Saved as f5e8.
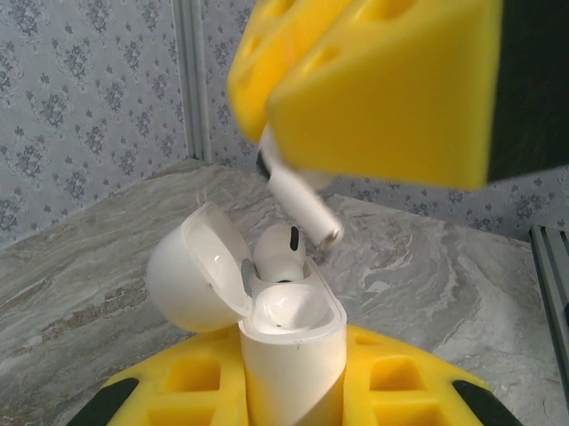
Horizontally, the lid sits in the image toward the left.
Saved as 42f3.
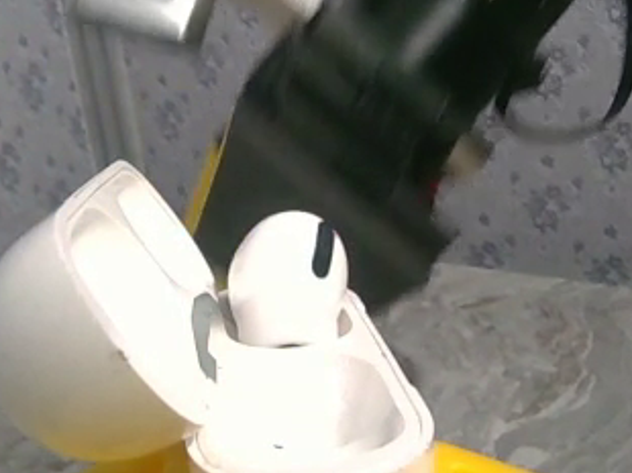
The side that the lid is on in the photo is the left.
